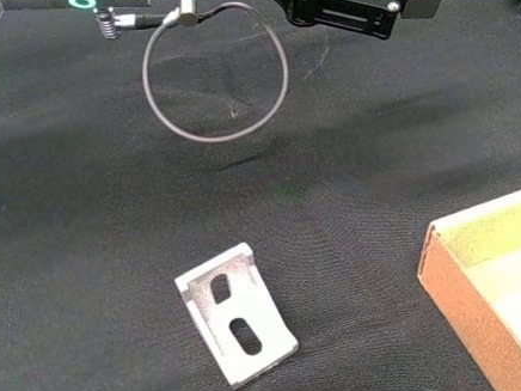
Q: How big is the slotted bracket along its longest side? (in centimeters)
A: ~5.5 centimeters.
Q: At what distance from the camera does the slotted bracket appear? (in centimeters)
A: ~22.5 centimeters.
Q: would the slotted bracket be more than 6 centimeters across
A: No.
